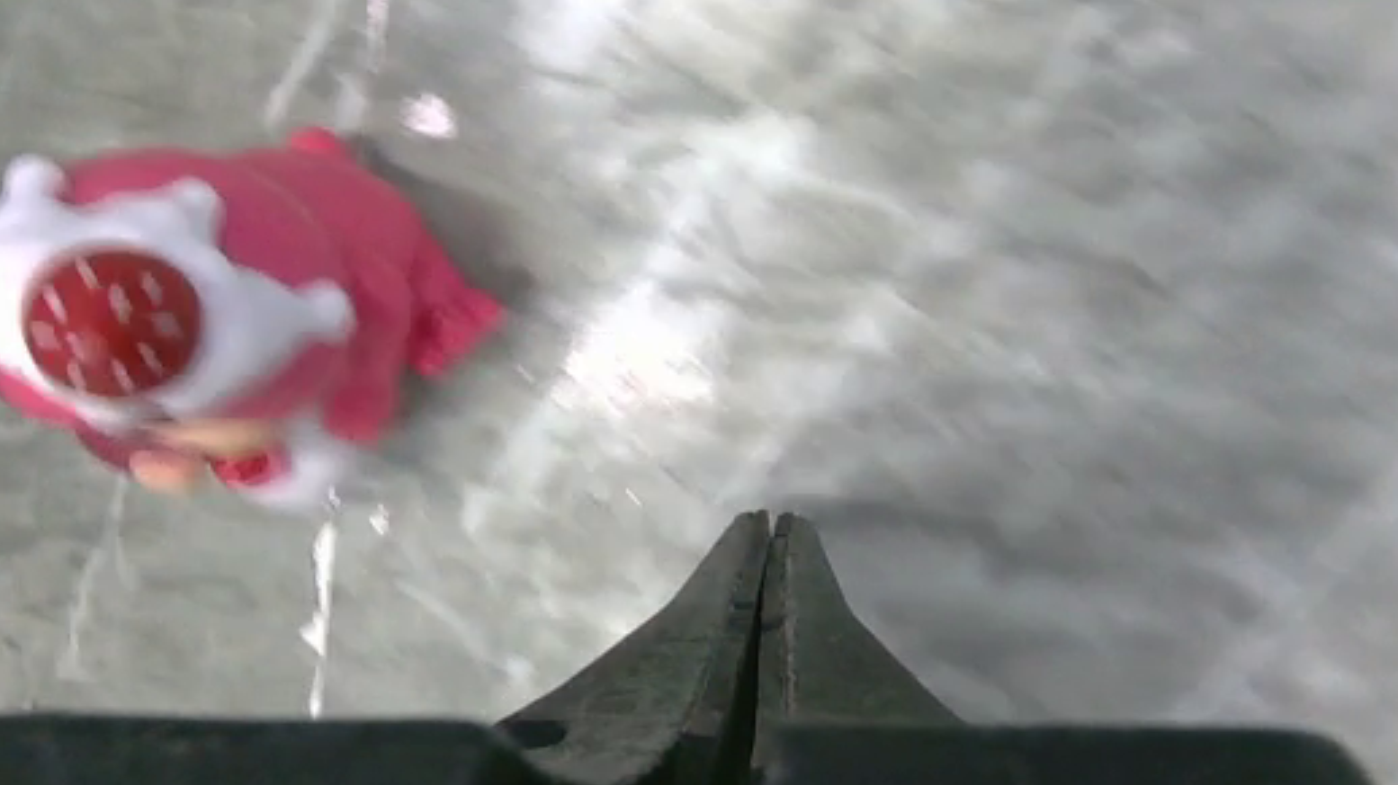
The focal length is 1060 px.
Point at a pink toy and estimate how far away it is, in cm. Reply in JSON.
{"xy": [198, 311], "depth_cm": 9.4}
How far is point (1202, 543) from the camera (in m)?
0.153
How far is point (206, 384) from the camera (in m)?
0.097
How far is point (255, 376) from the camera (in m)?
0.101
